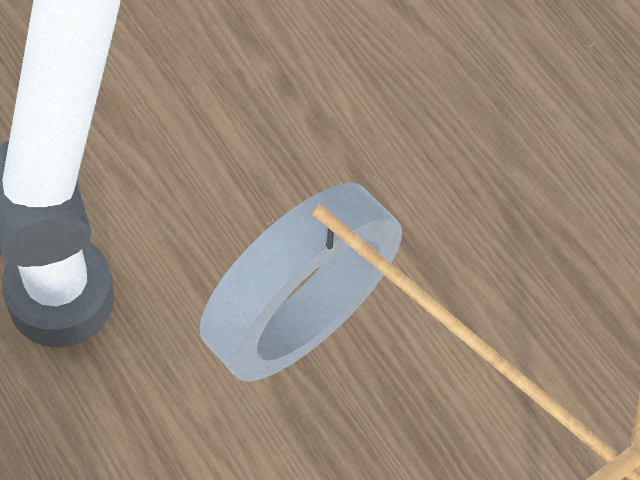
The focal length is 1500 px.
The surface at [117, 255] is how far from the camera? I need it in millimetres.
Approximately 997 millimetres.
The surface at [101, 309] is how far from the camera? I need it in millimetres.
Approximately 949 millimetres.
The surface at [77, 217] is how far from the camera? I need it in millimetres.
Approximately 841 millimetres.
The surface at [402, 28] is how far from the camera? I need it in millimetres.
Approximately 1092 millimetres.
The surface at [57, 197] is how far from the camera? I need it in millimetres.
Approximately 829 millimetres.
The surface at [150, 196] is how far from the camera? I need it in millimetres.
Approximately 1019 millimetres.
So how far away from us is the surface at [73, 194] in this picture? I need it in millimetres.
Approximately 850 millimetres.
